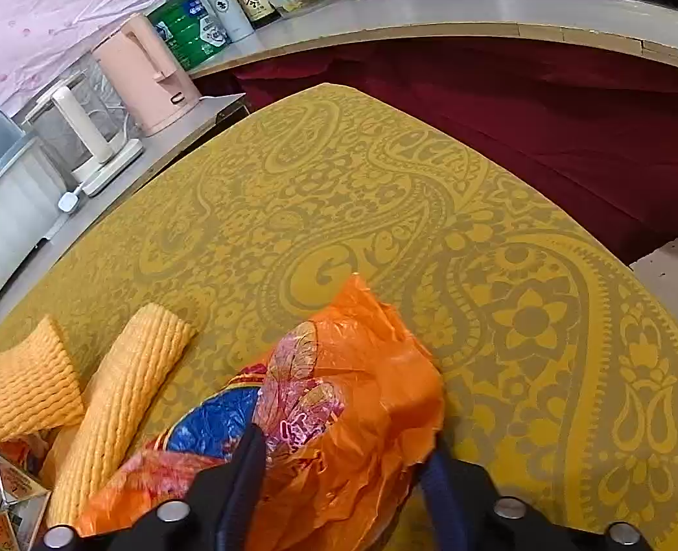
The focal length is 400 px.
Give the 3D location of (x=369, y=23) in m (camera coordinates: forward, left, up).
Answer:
(0.440, -0.037, 0.325)

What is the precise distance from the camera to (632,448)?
0.294 feet

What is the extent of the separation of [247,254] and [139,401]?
0.10 m

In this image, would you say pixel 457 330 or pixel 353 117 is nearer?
pixel 457 330

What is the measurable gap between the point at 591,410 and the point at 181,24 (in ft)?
3.19

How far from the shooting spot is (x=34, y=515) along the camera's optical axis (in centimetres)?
13.1

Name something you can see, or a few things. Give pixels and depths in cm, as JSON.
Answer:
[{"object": "crumpled orange plastic snack bag", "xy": [339, 417], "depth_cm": 10.9}]

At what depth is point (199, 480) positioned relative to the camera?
8.2 centimetres

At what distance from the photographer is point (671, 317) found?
11.2 cm

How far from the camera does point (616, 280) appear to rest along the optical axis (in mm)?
131

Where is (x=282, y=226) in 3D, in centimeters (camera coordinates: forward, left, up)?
(23.7, 3.4, 3.0)

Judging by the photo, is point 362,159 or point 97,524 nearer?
point 97,524

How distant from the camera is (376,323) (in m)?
0.13

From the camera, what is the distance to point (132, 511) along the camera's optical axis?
0.11m

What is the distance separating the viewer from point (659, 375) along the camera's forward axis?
0.10 meters

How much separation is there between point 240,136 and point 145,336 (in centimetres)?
25.8

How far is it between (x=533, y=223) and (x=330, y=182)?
0.428 feet

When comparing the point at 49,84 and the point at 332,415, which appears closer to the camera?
the point at 332,415
